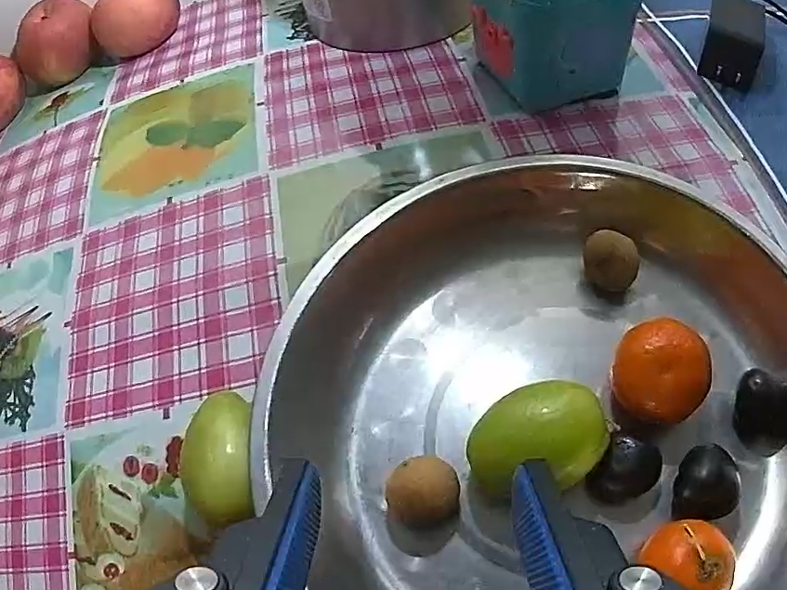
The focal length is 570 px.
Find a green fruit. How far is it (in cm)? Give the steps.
Pixel: (556, 421)
Edges: (466, 449), (607, 425)
Size in the image = sqrt((607 - 466)^2 + (449 - 425)^2) = 143 px
Physical size ≈ 4.9 cm
Distance = focal length * physical size / size in the image = 570 * 4.9 / 143 = 19.5 cm
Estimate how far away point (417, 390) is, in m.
0.233
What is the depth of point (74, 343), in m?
0.265
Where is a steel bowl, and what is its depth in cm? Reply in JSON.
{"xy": [452, 299], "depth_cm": 25.0}
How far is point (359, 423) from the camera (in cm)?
22.7
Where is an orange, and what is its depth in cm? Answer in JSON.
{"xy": [659, 371], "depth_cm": 19.1}
